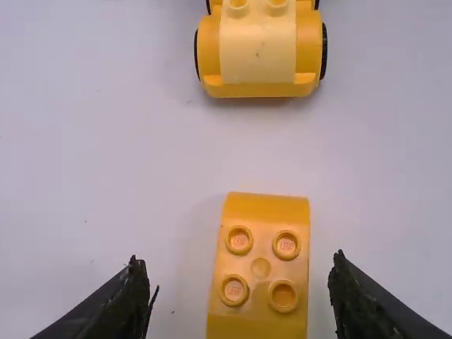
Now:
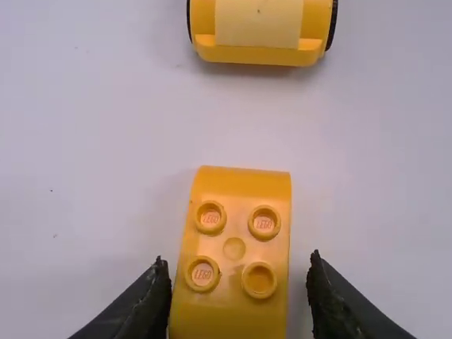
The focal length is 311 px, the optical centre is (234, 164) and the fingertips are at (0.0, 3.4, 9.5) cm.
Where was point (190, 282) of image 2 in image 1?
[223, 297]
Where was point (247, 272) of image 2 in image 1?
[272, 288]
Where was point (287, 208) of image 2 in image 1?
[307, 231]
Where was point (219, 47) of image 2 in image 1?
[225, 85]
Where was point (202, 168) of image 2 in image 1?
[230, 194]
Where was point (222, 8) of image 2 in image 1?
[225, 53]
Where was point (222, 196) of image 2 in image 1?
[248, 221]
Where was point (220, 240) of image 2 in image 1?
[248, 260]
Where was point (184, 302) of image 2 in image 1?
[218, 318]
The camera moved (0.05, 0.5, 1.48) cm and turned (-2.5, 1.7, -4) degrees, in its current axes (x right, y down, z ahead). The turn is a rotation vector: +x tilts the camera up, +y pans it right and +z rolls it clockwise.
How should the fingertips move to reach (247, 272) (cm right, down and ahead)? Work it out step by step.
In image 1: (272, 288)
Lens distortion: small
Corrected for the turn = (272, 288) rotated by (2.5, -1.7, 4) degrees = (254, 274)
Shift in x = 254 - 247 = 7 px, too small to triangulate
Depth ≈ 8.2 cm
Right of the camera = (x - centre x) × depth / focal length = (247 - 234) × 8.2 / 311 = 0.3 cm
Down from the camera = (y - centre y) × depth / focal length = (272 - 164) × 8.2 / 311 = 2.8 cm
Offset = (right, down, depth) - fingertips = (0.3, 2.8, 8.2) - (0.0, 3.4, 9.5) = (0.3, -0.6, -1.3) cm
Would the fingertips close on that exact spot? maybe
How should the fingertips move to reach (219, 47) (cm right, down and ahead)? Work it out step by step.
In image 1: (225, 85)
Lens distortion: small
Corrected for the turn = (225, 85) rotated by (2.5, -1.7, 4) degrees = (222, 70)
Shift in y = 70 - 47 = 23 px
Pixels from centre = 70 - 164 = -94 px
Depth = (focal length × move down - pixels from centre × move ahead) / shift = (311 × 0.5 - (-94) × 1.48) / 23 = (155.5 - (-139.12)) / 23 = 294.62 / 23 = 12.8 cm
Right of the camera = (x - centre x) × depth / focal length = (219 - 234) × 12.8 / 311 = -0.6 cm
Down from the camera = (y - centre y) × depth / focal length = (47 - 164) × 12.8 / 311 = -4.8 cm
Offset = (right, down, depth) - fingertips = (-0.6, -4.8, 12.8) - (0.0, 3.4, 9.5) = (-0.6, -8.2, 3.3) cm
Would the fingertips close on that exact spot? no
